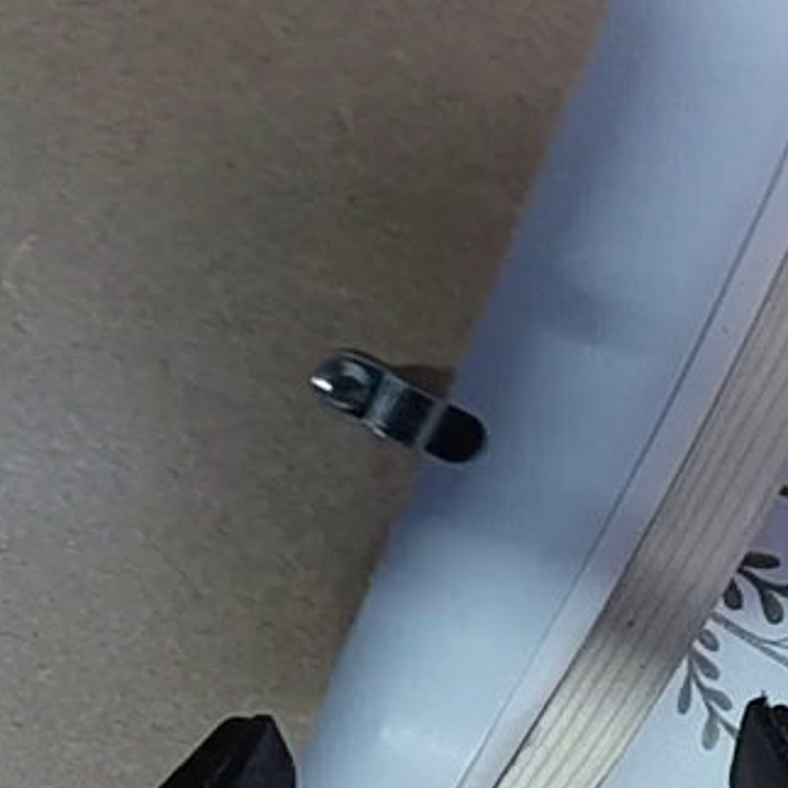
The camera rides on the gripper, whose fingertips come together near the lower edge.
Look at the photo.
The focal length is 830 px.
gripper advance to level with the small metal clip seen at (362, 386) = 0.047 meters
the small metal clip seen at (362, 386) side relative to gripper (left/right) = left
